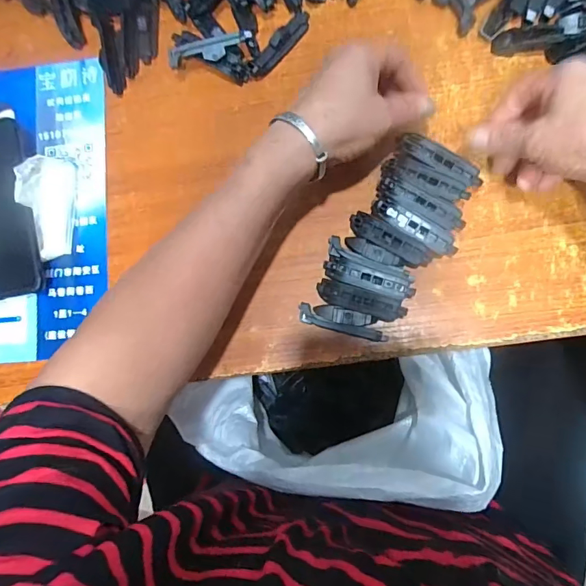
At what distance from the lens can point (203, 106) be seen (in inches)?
16.31

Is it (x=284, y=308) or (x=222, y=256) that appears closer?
(x=222, y=256)

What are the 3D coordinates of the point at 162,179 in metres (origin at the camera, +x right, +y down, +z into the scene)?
(-0.118, -0.102, 0.408)

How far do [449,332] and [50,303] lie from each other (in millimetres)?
356

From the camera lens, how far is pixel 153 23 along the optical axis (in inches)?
16.75

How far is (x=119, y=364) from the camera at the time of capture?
0.864 ft

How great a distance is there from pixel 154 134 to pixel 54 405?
267 mm

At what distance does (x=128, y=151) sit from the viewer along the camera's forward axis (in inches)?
16.51

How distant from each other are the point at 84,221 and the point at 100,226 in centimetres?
1.7

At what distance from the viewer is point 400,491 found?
324mm

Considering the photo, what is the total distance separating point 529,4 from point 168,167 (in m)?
0.337

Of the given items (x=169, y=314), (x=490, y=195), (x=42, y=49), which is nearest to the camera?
(x=169, y=314)

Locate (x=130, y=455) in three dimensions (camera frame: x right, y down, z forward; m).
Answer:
(-0.095, 0.096, 0.262)

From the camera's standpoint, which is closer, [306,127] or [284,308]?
[306,127]

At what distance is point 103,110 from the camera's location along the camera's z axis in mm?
436

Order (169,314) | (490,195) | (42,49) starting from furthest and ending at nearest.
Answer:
(42,49) > (490,195) > (169,314)

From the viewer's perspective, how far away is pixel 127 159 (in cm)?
41.7

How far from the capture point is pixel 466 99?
37.9 centimetres

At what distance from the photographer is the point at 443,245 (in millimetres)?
350

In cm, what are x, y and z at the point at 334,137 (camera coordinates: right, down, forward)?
(2.8, -10.3, 29.5)

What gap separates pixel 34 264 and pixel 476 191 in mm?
390

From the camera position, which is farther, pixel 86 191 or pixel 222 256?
pixel 86 191

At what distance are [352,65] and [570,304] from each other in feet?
0.807
